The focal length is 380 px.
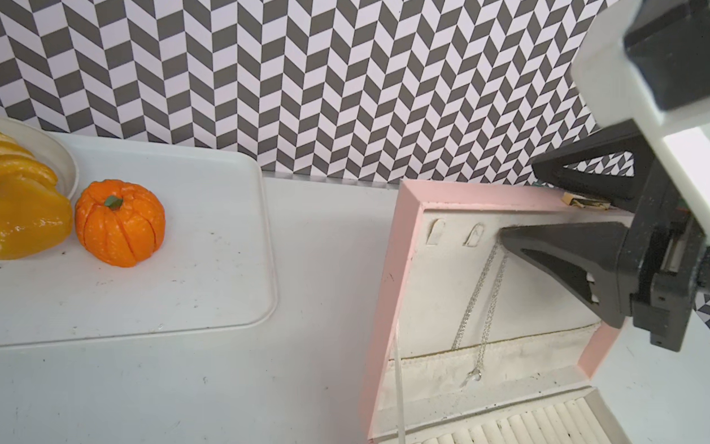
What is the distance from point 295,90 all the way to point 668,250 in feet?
1.503

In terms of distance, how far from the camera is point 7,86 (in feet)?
1.536

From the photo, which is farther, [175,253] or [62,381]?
[175,253]

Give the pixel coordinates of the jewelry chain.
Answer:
(473,305)

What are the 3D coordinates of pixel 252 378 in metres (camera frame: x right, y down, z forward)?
(-0.090, 0.134, 0.345)

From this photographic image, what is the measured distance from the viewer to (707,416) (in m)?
0.438

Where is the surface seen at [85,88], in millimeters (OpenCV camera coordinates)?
(-303, -139, 484)

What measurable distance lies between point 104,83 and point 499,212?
475 millimetres

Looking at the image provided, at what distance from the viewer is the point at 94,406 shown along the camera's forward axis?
0.305 metres

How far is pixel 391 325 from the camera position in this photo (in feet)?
0.752

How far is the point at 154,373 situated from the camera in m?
0.332

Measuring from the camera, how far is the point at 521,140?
2.105 feet

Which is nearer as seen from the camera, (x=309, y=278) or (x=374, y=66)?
(x=309, y=278)

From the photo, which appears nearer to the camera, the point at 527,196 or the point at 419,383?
the point at 527,196

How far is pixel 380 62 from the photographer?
519 mm

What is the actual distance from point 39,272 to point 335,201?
0.321 m

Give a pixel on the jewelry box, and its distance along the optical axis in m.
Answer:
(387, 273), 0.231 m

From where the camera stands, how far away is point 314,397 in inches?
13.56

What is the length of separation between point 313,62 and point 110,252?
1.002 feet
